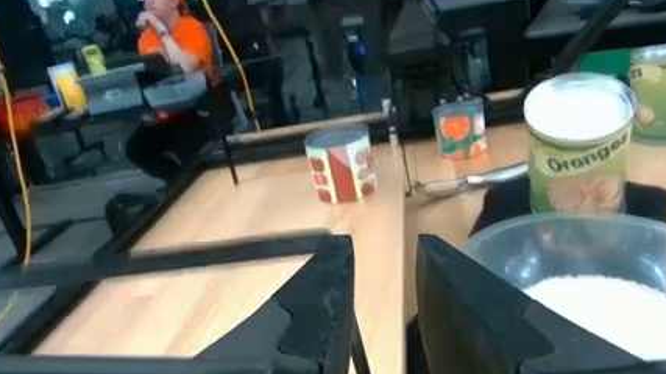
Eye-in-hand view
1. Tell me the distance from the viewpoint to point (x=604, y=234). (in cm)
34.2 cm.
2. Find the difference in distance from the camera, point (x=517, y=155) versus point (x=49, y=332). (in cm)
15.9 cm.
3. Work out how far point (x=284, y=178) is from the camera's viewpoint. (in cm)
58.6 cm.
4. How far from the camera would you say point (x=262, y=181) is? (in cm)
59.0 cm.
